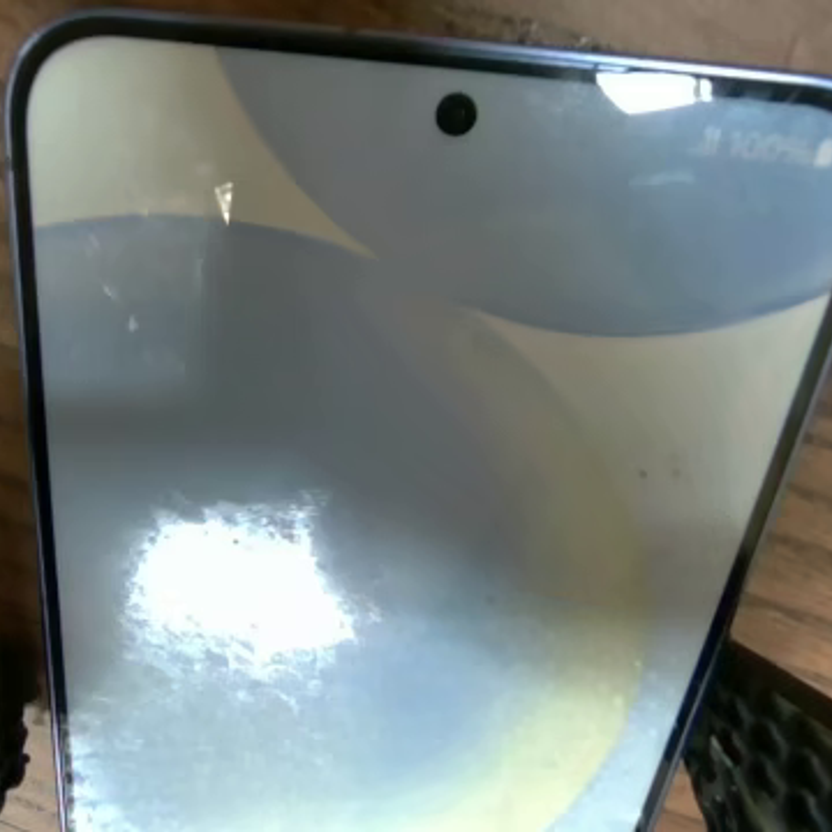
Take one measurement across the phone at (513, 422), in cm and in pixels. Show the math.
Real size: about 7.7 cm
Edge pixels: (28, 422), (805, 422)
Size in pixels = 805 - 28 = 777 px
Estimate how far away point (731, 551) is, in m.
0.08
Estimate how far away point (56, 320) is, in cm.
6.9
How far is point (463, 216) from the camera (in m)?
0.06
